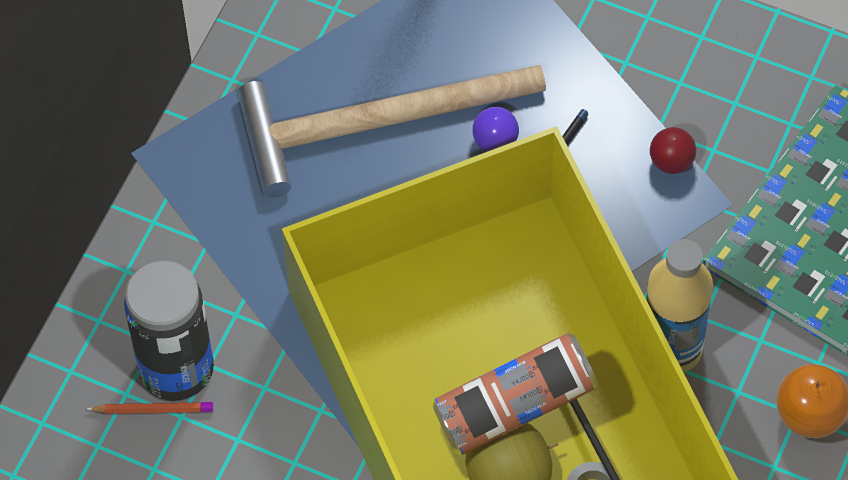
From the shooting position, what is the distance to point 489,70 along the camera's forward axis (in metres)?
2.792

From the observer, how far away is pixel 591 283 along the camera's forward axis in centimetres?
268.2

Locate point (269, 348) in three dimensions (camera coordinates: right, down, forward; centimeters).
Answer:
(-13.8, 9.7, 266.0)

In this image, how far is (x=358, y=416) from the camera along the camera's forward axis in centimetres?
254.4

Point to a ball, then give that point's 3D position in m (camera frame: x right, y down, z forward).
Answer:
[673,150], at (0.226, -0.081, 2.703)

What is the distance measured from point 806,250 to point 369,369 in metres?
0.407

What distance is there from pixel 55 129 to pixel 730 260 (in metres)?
0.791

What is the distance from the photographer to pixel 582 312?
8.755 feet

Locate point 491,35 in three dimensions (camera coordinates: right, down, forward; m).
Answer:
(0.064, -0.192, 2.810)

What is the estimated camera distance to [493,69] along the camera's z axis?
2.792m

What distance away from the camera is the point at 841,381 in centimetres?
258.2

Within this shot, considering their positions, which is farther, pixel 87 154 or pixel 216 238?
pixel 87 154

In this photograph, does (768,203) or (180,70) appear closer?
(768,203)

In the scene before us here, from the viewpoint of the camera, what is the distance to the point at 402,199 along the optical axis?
8.573ft

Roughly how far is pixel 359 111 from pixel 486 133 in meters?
0.121

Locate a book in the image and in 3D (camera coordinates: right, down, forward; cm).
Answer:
(798,231), at (33.7, -0.8, 269.1)

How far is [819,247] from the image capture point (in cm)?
268.3

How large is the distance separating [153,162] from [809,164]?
60.1 centimetres
